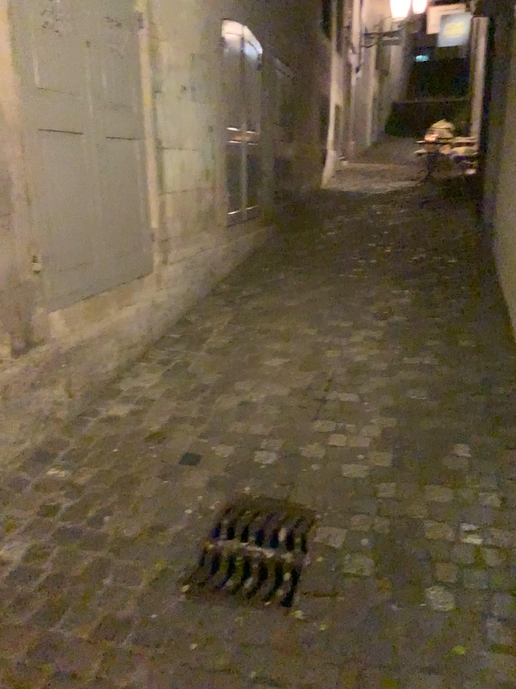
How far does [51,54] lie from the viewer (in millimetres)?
2455

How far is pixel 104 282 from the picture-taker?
3.10 metres

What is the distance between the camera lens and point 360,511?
2145mm

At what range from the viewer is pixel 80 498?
2.23 m

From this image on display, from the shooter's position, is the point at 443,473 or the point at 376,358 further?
the point at 376,358

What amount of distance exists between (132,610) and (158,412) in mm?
1223

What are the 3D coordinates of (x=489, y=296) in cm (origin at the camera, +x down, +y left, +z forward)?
(-31, -176, 432)

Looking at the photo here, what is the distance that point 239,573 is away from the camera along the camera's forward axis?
1923 millimetres

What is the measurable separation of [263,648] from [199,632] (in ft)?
0.66

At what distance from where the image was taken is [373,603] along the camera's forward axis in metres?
1.73

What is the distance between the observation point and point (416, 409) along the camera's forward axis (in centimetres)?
282

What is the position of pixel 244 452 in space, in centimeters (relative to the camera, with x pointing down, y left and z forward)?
(52, 6, 256)

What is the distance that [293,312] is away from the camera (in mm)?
4207

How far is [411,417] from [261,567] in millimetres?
1166

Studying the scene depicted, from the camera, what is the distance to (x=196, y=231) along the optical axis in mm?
4453

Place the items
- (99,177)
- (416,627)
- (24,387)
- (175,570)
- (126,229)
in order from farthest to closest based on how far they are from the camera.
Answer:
(126,229)
(99,177)
(24,387)
(175,570)
(416,627)

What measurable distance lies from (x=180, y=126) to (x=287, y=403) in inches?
87.0

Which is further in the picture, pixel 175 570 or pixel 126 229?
pixel 126 229

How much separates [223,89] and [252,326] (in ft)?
7.65

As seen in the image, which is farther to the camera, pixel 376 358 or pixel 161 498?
pixel 376 358

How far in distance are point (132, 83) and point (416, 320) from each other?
2355 millimetres

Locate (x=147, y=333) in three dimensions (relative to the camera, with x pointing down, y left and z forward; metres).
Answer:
(-0.02, 0.70, 3.67)

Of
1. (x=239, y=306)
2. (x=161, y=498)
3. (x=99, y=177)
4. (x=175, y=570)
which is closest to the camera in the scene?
(x=175, y=570)
